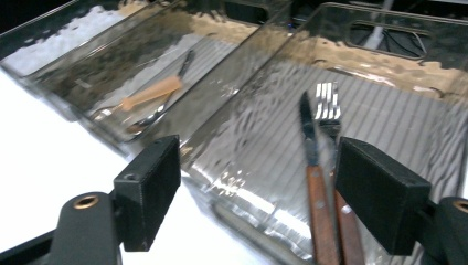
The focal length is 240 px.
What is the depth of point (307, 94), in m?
0.29
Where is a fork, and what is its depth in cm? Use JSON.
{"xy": [329, 110], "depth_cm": 26.6}
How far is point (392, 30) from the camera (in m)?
0.27
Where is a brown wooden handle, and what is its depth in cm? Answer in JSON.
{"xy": [326, 246], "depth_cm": 17.3}
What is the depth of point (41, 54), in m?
0.38
